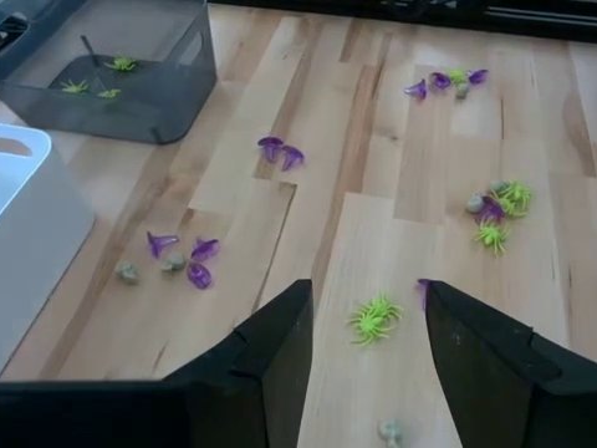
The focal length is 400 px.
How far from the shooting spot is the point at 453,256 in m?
0.308

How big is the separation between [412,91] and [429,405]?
31.0 centimetres

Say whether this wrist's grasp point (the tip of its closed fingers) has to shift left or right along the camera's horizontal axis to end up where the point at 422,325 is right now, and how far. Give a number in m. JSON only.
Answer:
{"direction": "right", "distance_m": 0.068}

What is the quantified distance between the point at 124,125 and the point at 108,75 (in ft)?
0.377

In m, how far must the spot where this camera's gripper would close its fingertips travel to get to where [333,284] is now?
0.197

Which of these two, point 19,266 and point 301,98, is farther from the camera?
point 301,98

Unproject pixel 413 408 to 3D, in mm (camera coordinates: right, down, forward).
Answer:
(74, 118, 250)

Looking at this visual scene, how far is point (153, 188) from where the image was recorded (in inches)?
14.62

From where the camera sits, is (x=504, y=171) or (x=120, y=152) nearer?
(x=504, y=171)

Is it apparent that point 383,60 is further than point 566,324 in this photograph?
Yes

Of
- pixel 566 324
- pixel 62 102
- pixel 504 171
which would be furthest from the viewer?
pixel 62 102

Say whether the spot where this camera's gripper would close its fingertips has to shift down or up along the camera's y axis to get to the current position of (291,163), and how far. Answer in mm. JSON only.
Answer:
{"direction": "up", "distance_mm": 76}

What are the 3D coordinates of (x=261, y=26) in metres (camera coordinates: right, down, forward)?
(-0.044, -0.245, 0.506)

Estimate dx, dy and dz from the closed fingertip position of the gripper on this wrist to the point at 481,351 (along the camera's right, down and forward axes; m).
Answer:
(0.014, 0.003, -0.037)

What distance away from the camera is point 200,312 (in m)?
0.300

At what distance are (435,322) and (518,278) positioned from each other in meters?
0.242

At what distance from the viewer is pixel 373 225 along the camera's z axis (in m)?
0.330

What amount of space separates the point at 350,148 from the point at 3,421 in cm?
36.2

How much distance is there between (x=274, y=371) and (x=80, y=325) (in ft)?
0.945

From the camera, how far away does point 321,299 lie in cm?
29.8

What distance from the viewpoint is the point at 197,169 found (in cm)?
38.0

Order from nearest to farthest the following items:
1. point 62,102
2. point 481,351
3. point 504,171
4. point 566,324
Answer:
point 481,351 < point 566,324 < point 504,171 < point 62,102

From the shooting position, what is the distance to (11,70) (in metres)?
0.418

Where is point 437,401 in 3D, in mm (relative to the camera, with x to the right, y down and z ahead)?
(90, 115, 251)

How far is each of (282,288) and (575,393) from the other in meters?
0.263

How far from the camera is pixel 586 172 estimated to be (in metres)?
0.343

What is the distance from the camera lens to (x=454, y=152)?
0.369 metres
